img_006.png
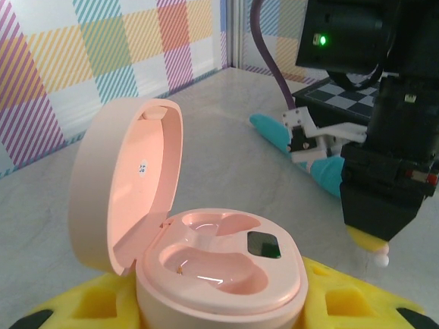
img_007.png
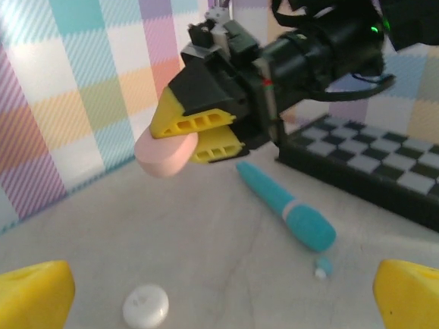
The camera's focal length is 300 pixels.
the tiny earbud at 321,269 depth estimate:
36 cm.
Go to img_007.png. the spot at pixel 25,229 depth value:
47 cm.
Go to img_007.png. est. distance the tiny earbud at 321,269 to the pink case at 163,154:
25 cm.
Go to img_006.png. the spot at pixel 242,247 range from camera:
8 cm.
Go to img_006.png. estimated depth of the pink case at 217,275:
7 cm.
